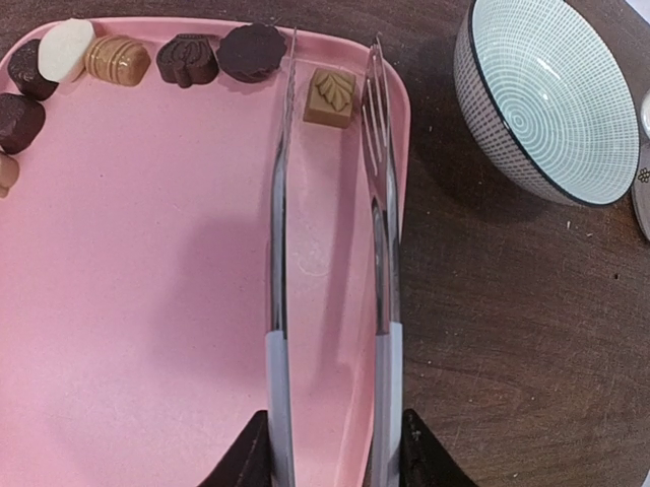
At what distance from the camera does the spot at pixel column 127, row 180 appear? Maybe 13 cm.
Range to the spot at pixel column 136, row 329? Around 13 cm.
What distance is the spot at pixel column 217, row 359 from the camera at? Roughly 13 cm from the viewpoint.
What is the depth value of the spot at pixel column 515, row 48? The camera is 15 cm from the spot at pixel column 515, row 48.
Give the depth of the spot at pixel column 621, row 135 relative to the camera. Close to 13 cm.
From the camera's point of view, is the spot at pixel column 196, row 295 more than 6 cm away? Yes.
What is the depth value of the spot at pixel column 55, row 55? About 11 cm.
